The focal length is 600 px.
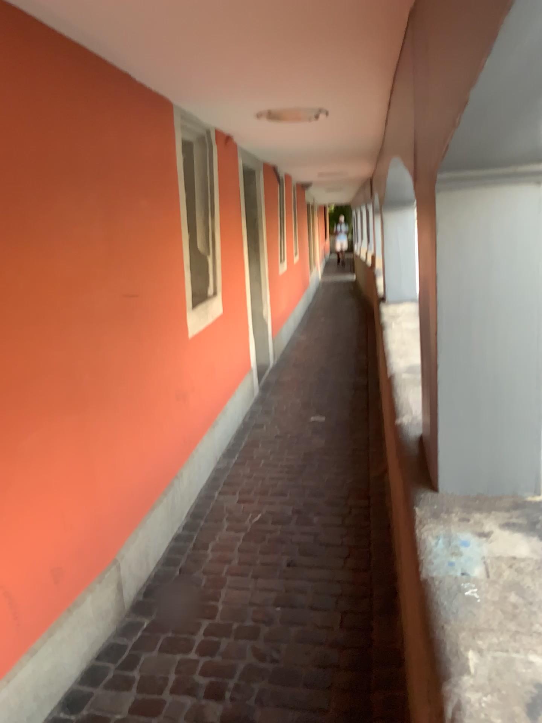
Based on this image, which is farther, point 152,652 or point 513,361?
point 152,652

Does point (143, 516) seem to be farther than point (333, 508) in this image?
No

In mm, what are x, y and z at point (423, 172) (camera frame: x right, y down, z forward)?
(406, -502, 1600)

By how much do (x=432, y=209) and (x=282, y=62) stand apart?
104 centimetres

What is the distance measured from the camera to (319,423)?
4.13 metres

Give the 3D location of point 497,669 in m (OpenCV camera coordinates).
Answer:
(0.39, 0.53, 1.02)

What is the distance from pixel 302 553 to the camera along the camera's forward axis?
2.51 metres

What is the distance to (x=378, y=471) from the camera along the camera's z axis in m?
3.27

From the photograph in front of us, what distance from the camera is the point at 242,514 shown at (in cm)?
288

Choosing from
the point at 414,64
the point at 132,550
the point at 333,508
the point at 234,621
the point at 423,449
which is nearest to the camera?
the point at 414,64

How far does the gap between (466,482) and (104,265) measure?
4.56 feet

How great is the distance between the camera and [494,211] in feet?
4.89

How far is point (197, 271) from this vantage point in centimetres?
339

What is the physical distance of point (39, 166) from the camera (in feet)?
5.56

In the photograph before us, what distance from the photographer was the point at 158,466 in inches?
103

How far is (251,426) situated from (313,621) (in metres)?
2.18

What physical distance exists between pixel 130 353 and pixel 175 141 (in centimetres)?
123

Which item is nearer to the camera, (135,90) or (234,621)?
(234,621)

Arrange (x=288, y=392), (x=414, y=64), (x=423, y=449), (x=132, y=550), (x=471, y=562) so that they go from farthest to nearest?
(x=288, y=392) > (x=132, y=550) > (x=423, y=449) > (x=414, y=64) > (x=471, y=562)

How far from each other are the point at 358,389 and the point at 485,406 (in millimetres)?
3286

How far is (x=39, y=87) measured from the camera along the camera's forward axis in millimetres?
1691

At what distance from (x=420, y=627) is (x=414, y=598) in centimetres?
9

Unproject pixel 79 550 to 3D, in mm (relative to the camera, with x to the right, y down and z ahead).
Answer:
(-623, 617, 1923)
